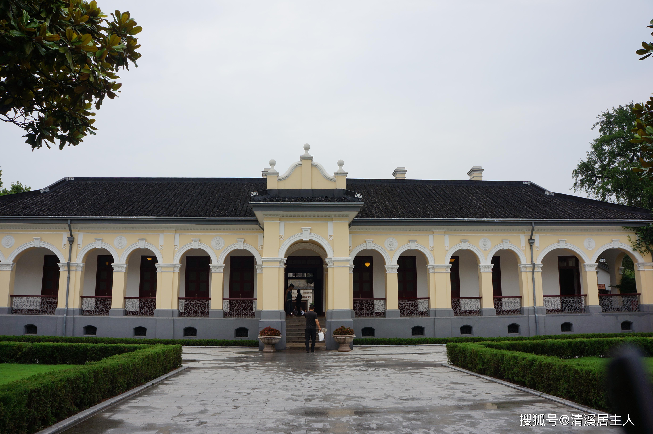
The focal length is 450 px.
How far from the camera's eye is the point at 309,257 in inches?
874

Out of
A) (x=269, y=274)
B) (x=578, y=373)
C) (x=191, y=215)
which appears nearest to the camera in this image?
(x=578, y=373)

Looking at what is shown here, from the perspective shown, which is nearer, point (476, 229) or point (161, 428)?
point (161, 428)

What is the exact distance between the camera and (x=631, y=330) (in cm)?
2009

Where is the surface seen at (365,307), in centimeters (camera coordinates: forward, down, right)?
(1967, 393, 172)

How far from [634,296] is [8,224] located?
27913 millimetres

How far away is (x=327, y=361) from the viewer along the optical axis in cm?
1352

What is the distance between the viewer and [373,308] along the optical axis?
19.7 metres

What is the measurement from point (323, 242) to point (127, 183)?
12710mm

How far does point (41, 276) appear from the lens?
68.0 feet

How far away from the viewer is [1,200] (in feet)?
67.7

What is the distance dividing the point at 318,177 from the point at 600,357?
422 inches

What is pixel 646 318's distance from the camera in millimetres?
20016

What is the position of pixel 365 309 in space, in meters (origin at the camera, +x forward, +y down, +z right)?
(19.62, 4.03, 1.70)

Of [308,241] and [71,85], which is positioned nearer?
[71,85]

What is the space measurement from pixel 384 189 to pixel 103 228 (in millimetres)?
13462

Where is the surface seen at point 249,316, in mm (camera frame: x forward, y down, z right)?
(19328, 4253, -3313)

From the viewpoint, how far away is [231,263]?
21.1 metres

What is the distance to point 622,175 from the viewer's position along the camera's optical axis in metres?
31.2

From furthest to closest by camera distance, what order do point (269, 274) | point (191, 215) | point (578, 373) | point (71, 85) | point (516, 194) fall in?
point (516, 194)
point (191, 215)
point (269, 274)
point (578, 373)
point (71, 85)

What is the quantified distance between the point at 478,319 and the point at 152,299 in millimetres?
14371

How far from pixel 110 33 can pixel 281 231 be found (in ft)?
36.6

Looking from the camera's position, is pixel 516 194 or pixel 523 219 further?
pixel 516 194
